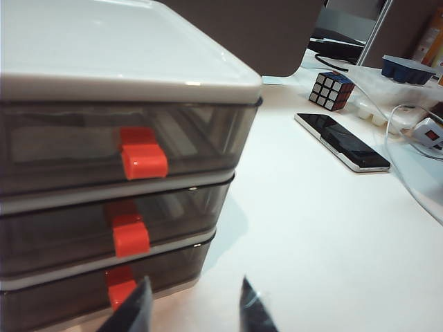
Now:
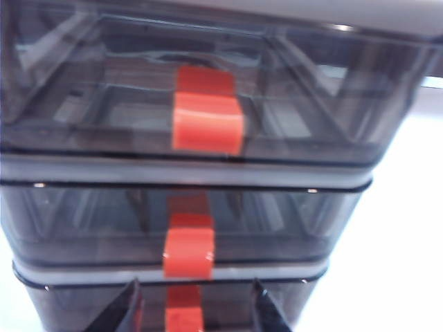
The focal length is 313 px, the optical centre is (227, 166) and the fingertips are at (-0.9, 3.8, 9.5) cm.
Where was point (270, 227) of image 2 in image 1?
[172, 216]
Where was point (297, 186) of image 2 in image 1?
[192, 185]
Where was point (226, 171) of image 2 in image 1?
[150, 183]
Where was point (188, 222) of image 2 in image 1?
[126, 221]
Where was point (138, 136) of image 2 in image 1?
[93, 172]
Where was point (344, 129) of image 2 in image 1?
[216, 146]
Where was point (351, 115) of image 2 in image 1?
[219, 137]
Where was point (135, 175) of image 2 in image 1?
[93, 196]
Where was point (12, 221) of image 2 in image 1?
out of view
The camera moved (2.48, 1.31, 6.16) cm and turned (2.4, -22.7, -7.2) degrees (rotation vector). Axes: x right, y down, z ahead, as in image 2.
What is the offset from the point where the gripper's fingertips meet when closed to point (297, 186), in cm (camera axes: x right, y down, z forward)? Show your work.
Same point in image 1: (192, 185)
Lens distortion: small, but the shift is too small to rely on once the turn is undone
Depth by eye ≈ 10.8 cm
Right of the camera = (x - centre x) × depth / focal length = (297 - 227) × 10.8 / 313 = 2.4 cm
Down from the camera = (y - centre y) × depth / focal length = (186 - 166) × 10.8 / 313 = 0.7 cm
From the fingertips = (right, down, depth) - fingertips = (2.4, 0.7, 10.8) - (-0.9, 3.8, 9.5) = (3.3, -3.1, 1.3) cm
Between the fingers? no
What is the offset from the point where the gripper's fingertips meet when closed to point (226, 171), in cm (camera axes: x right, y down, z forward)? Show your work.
Same point in image 1: (150, 183)
Lens distortion: small
Corrected for the turn = (150, 183) rotated by (-2.4, 22.7, 7.2) degrees = (273, 194)
Disparity in x = 273 - 226 = 47 px
Pixels from centre = 273 - 227 = 46 px
Depth = (focal length × move right - pixels from centre × move ahead) / disparity = (313 × 2.48 - 46 × 6.16) / 47 = (776.24 - 283.36) / 47 = 492.88 / 47 = 10.5 cm
Right of the camera = (x - centre x) × depth / focal length = (226 - 227) × 10.5 / 313 = 0.0 cm
Down from the camera = (y - centre y) × depth / focal length = (171 - 166) × 10.5 / 313 = 0.2 cm
From the fingertips = (right, down, depth) - fingertips = (0.0, 0.2, 10.5) - (-0.9, 3.8, 9.5) = (0.9, -3.6, 1.0) cm
Between the fingers? no
